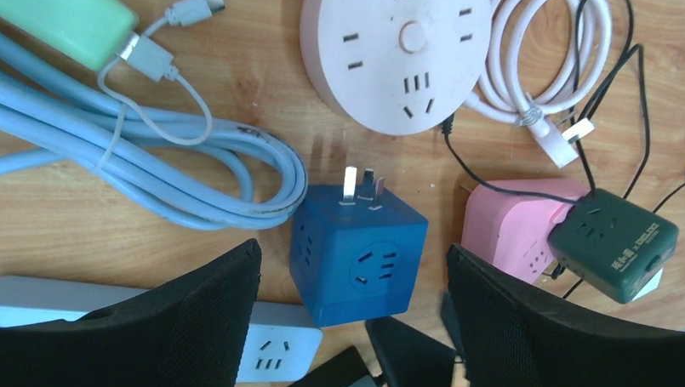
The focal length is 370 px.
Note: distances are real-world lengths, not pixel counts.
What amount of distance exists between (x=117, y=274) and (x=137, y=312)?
15.2 centimetres

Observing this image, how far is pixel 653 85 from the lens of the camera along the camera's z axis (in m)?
0.315

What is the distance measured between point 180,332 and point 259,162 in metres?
0.137

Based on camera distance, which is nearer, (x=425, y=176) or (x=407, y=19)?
(x=407, y=19)

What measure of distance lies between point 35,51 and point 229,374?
15.2cm

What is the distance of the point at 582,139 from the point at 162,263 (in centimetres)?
33.1

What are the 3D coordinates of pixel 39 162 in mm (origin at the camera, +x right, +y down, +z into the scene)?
(-123, -12, 151)

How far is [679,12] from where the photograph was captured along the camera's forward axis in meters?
0.291

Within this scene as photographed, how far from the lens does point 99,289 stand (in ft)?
0.625

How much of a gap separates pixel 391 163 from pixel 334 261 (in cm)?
8.9

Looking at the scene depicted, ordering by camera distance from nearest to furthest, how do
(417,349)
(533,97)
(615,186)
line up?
(417,349) → (533,97) → (615,186)

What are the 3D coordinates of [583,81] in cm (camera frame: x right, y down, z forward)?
(18.1, -8.4, 26.8)

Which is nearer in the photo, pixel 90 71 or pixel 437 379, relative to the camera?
pixel 90 71

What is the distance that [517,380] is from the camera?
7.9cm

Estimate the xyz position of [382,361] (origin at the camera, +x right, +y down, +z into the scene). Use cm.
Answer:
(2.5, 10.4, 22.5)

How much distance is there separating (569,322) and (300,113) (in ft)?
0.557

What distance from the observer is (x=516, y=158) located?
28.2 centimetres

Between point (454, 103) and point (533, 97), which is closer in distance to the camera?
point (454, 103)

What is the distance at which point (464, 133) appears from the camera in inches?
10.02

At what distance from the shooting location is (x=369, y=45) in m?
0.176

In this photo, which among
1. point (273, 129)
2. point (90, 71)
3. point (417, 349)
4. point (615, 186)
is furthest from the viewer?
point (615, 186)

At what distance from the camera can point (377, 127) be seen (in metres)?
0.194

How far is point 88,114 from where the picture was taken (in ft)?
0.501
